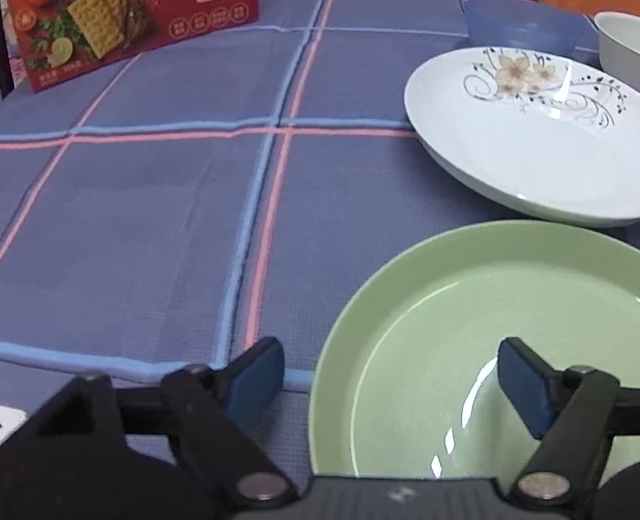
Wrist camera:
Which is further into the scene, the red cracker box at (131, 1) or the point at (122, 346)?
The red cracker box at (131, 1).

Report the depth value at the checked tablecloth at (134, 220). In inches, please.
Roughly 9.5 in.

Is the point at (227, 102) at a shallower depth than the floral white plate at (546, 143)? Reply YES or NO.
NO.

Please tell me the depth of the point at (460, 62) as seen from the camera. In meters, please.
Roughly 0.298 m.

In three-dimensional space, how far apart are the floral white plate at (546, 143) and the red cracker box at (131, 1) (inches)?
Roughly 13.8 in.

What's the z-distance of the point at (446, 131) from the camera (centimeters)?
Roughly 26.7 cm.

